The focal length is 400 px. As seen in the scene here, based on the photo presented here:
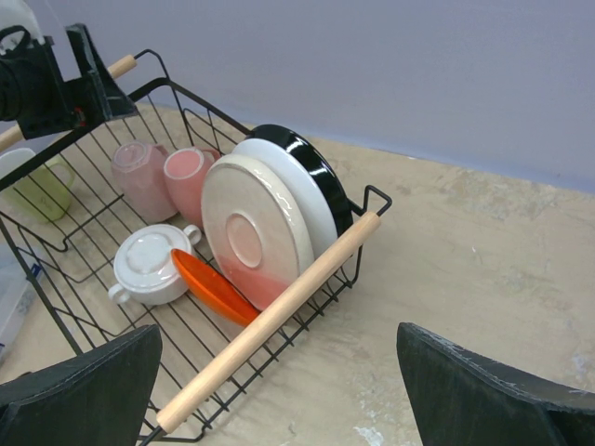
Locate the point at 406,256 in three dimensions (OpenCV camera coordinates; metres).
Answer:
(0.151, 0.047, 0.568)

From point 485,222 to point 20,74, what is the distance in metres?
0.587

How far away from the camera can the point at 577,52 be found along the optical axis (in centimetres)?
46.5

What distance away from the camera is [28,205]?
620 millimetres

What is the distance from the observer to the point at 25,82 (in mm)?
375

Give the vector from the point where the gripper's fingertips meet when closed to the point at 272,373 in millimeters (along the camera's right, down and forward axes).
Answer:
(-23, 149, 353)

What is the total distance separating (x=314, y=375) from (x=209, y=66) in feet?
1.812

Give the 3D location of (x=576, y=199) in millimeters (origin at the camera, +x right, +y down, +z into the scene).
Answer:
(397, -34, 584)

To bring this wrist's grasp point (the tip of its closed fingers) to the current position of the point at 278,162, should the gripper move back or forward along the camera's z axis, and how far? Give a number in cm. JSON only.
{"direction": "forward", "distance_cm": 28.9}

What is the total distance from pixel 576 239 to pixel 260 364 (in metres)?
0.451

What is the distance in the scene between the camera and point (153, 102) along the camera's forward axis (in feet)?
2.765

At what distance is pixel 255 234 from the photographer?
473 mm

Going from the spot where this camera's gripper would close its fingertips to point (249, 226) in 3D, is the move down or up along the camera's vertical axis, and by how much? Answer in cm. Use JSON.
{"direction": "up", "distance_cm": 3.4}

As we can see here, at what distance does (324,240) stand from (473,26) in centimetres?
31.6

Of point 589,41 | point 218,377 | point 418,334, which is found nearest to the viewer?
point 418,334

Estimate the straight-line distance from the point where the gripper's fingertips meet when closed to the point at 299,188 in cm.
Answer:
29.1

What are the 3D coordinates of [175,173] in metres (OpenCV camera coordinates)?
(-0.165, -0.067, 0.538)

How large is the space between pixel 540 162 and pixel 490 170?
0.067 meters

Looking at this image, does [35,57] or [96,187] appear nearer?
[35,57]

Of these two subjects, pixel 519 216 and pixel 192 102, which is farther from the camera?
pixel 192 102

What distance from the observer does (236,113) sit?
78.5cm

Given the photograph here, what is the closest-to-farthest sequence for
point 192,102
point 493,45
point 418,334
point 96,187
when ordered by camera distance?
point 418,334 < point 493,45 < point 96,187 < point 192,102

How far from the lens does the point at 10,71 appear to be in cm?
36.5

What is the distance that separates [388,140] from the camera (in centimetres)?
67.5

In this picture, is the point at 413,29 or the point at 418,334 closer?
the point at 418,334

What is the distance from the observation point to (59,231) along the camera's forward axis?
0.670 meters

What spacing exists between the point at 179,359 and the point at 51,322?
0.715 ft
